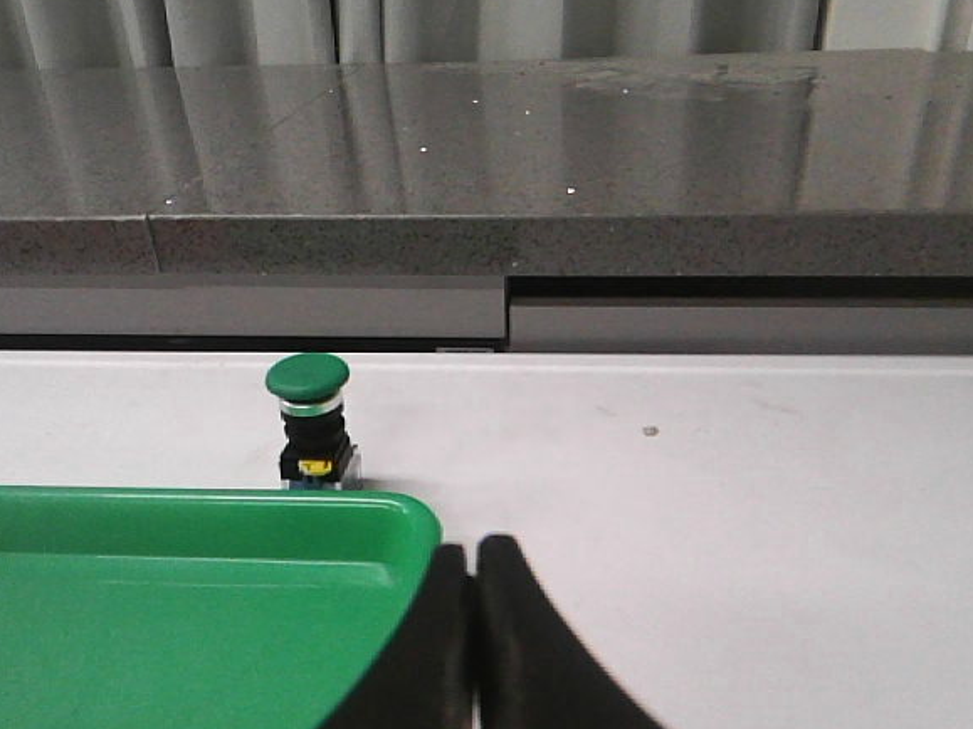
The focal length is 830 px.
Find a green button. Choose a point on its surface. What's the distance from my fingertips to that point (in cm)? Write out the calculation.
Where the fingertips would meet: at (488, 604), depth ≈ 11.7 cm
Green button: at (301, 378), depth ≈ 37.5 cm
Forward = object depth − fingertip depth = 37.5 − 11.7 = 25.8 cm
Right of the fingertips ≈ -7.8 cm
Down from the fingertips ≈ -3.1 cm
Total distance = √(forward² + right² + down²) = √(25.8² + (-7.8)² + (-3.1)²) = 27.1 cm
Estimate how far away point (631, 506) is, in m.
0.407
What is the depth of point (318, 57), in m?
0.995
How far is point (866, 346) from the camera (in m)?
0.536
